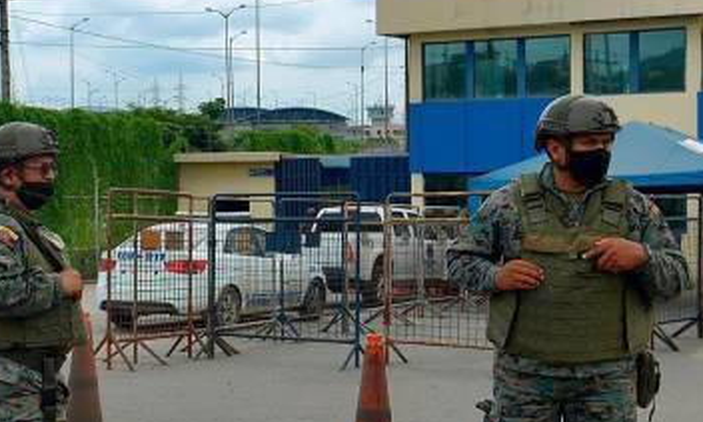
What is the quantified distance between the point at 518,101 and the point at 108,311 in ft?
62.3

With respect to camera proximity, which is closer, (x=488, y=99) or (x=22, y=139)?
(x=22, y=139)

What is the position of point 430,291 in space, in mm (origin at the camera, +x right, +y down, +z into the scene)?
(939, 963, 17771)

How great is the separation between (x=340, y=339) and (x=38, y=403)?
11247 mm

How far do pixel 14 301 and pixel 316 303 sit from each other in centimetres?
1194

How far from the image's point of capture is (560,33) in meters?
33.5

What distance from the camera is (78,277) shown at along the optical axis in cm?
534

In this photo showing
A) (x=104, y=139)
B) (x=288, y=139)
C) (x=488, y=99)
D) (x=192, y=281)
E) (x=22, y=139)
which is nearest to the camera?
(x=22, y=139)

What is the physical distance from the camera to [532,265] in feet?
17.3

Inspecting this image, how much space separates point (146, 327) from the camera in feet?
50.2

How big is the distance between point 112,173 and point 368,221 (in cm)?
2556

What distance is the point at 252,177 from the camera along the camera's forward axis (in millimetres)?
43704

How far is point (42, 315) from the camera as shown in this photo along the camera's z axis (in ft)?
17.2

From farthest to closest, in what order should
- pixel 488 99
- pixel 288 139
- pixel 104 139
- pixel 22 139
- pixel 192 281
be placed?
1. pixel 288 139
2. pixel 104 139
3. pixel 488 99
4. pixel 192 281
5. pixel 22 139

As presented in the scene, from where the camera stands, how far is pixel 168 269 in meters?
15.6

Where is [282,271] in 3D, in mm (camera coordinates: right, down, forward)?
(-786, 684, 16732)

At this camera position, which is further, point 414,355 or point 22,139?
point 414,355

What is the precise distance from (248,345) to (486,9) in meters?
18.3

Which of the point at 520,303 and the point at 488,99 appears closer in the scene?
the point at 520,303

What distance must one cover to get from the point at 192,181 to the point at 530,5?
589 inches

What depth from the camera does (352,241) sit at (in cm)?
1625

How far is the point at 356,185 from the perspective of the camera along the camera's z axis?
1570 inches

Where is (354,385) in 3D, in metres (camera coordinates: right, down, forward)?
(0.03, 1.56, 13.17)
